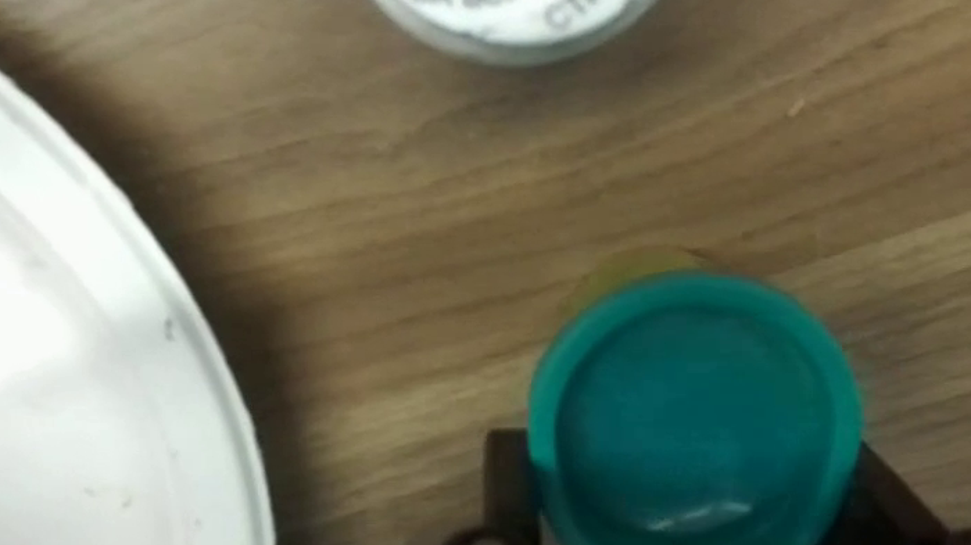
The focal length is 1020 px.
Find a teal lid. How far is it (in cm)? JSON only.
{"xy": [695, 440], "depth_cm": 16.3}
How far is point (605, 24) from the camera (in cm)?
10.4
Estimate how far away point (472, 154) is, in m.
0.191
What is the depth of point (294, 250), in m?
0.196
